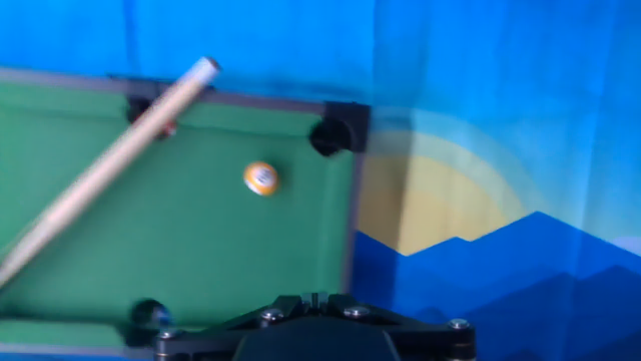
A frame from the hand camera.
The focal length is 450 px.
Operator: Distance from camera: which is greater, the point at [24, 304] or the point at [551, 177]?
Robot: The farther one is the point at [551, 177].
Operator: How far apart, point to point, are the tiny dark ball at pixel [150, 313] and the point at [24, 304] (cm)?
Robot: It comes to 10.5 cm.
Operator: How far from the camera would you say the point at [266, 49] is (cm)?
Robot: Somewhere near 41.5 cm.
Operator: Depth estimate for the tiny dark ball at pixel [150, 313], please. Give it in cm.
Robot: Depth: 41.5 cm.
